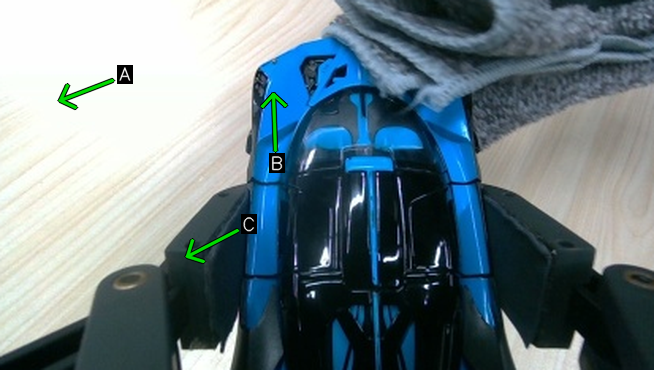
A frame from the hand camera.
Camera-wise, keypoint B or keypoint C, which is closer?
keypoint C
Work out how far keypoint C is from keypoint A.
22.7 cm
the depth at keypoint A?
22.2 cm
